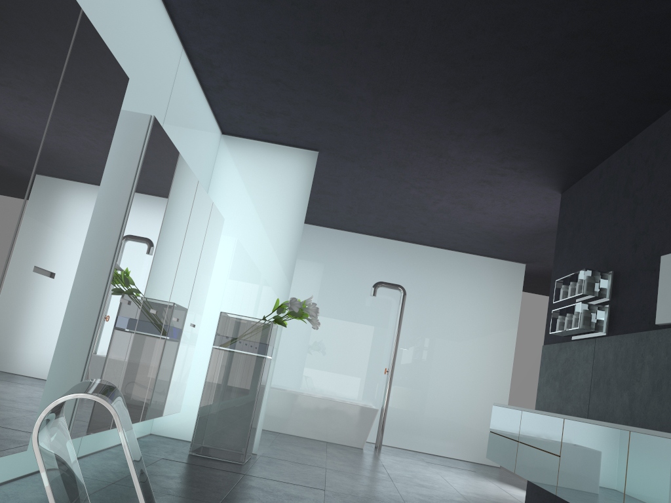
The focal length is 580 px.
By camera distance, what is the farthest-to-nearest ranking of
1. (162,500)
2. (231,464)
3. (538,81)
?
1. (231,464)
2. (538,81)
3. (162,500)

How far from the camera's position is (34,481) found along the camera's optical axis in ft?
12.7

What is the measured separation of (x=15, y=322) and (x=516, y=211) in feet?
22.7

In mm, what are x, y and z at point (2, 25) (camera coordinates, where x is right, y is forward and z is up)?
(-1319, 2304, 945)

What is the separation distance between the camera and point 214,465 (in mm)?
5624

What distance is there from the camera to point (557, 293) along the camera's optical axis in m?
6.19

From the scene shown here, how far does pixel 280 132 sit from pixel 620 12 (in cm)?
408

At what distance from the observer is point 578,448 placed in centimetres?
385

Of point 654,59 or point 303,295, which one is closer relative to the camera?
point 654,59

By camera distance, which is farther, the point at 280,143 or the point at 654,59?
the point at 280,143

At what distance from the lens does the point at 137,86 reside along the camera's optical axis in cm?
464

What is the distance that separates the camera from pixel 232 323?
6.20 metres

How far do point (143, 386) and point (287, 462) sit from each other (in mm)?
2343

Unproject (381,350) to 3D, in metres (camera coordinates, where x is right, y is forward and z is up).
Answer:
(0.85, 10.75, -1.60)

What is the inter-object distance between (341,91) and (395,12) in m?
1.44

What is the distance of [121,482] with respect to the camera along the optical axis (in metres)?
4.31

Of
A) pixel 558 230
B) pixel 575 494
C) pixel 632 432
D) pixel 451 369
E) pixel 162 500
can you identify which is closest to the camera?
pixel 632 432

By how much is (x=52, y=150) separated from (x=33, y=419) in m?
1.44

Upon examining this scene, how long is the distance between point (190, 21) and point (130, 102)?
3.35 ft

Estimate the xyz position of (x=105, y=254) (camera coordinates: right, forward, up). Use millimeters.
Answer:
(-1525, 3857, 65)

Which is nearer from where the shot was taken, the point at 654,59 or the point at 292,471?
the point at 654,59

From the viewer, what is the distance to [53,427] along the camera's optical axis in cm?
192

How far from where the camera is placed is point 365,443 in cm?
1017
